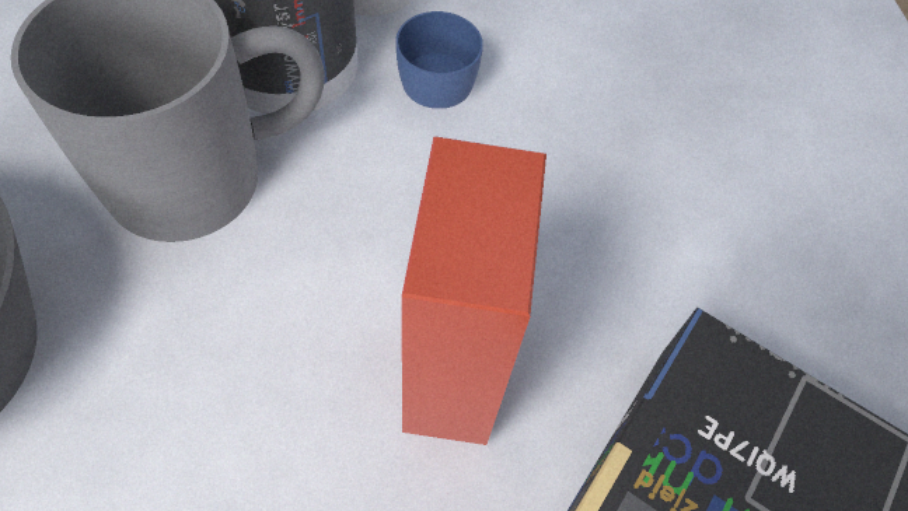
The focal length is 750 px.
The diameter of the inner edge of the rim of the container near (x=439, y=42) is 39 millimeters.
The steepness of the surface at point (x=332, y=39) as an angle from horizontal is 90°.
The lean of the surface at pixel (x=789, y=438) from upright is 90°.
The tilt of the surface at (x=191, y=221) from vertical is 4°.
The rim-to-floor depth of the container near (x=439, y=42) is 25 millimeters.
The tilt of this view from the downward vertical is 30°.
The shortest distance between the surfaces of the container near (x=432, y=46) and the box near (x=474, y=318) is 108 millimeters.
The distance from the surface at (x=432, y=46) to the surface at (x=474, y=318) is 225 millimeters.
